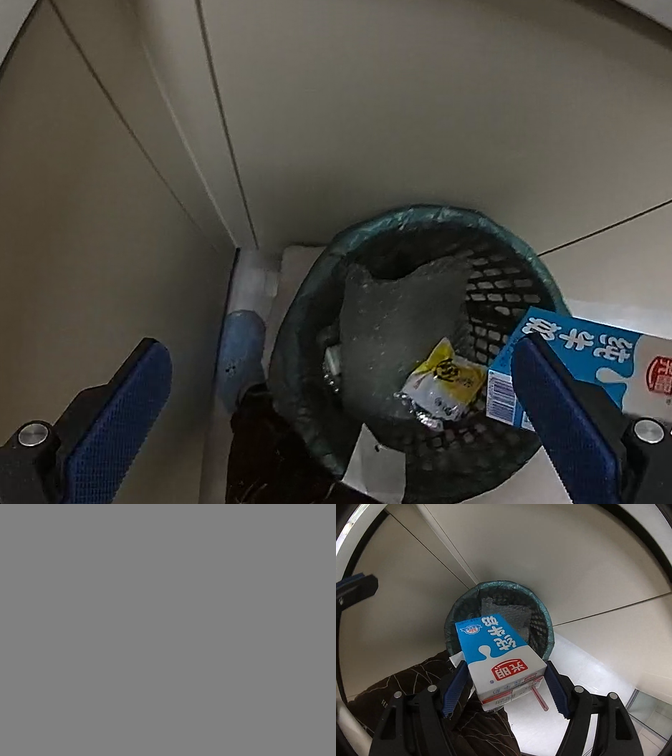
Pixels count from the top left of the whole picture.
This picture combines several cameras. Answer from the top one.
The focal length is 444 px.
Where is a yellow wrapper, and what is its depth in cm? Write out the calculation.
Location: (443, 379)
Edge pixels: (425, 411), (465, 358)
Apparent size = sqrt((465 - 425)**2 + (411 - 358)**2) = 66 px
True size ~ 7.7 cm
Depth = focal length * true size / apparent size = 444 * 7.7 / 66 = 51.8 cm
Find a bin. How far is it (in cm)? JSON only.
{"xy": [415, 214], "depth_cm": 39.8}
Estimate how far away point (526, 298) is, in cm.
42.9
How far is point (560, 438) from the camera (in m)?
0.078
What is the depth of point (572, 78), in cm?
20.0
